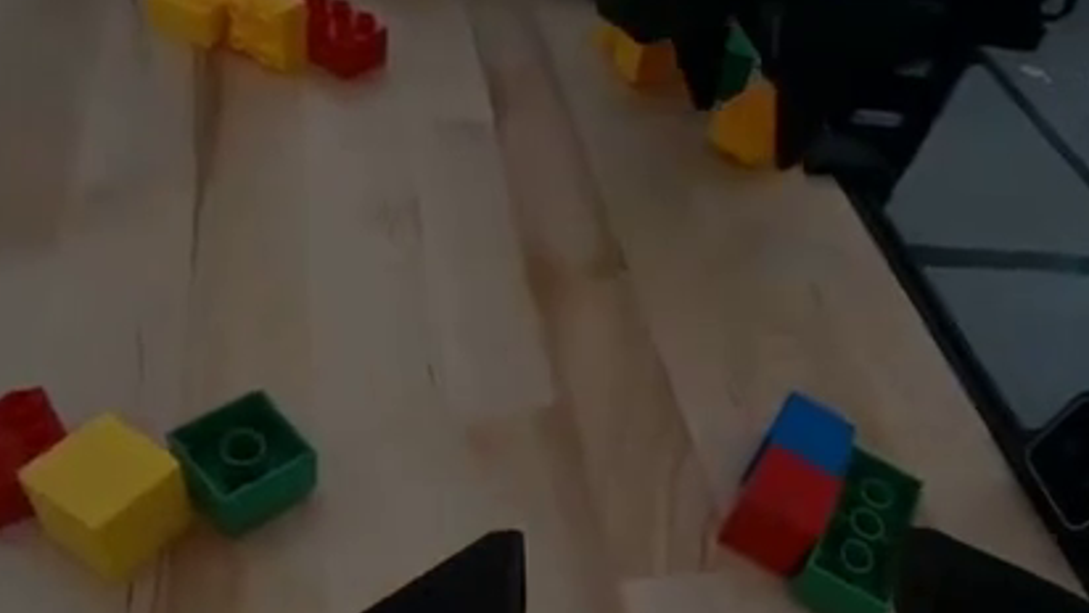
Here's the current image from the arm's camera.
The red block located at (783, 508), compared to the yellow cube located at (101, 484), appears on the right side in the image.
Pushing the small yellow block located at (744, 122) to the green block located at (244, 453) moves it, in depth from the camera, closer
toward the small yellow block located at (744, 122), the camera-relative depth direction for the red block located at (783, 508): farther
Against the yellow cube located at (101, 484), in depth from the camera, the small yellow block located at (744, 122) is farther.
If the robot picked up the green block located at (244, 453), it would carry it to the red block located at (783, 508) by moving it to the right in the frame.
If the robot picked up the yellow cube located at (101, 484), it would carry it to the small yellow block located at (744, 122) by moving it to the right in the frame.
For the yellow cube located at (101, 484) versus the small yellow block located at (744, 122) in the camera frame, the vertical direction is down.
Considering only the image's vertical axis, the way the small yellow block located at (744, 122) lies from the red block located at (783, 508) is up.
